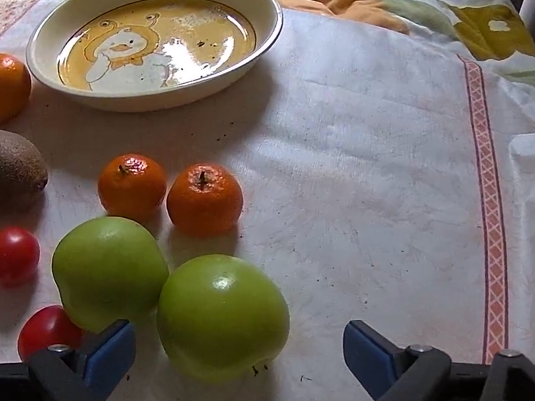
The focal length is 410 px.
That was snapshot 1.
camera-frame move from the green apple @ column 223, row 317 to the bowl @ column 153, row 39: 0.064 metres to the left, 0.191 metres up and 0.157 metres forward
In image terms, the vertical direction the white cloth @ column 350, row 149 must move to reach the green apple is down.
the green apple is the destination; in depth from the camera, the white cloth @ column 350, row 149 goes closer
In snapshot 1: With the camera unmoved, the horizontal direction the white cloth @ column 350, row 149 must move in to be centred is left.
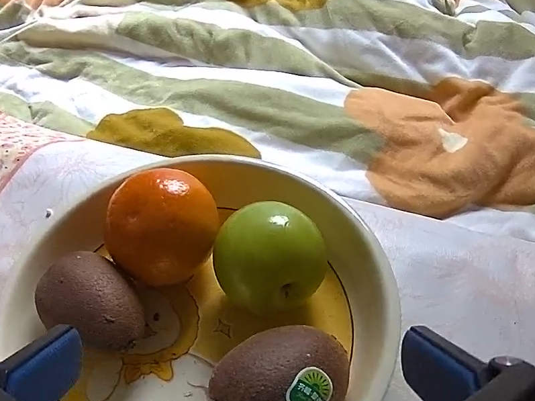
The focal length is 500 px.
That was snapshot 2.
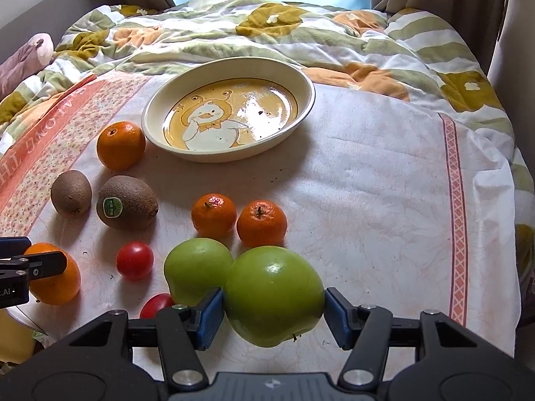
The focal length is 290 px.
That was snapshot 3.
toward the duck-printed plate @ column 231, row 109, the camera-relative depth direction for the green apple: farther
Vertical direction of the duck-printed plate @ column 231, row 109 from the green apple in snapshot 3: up
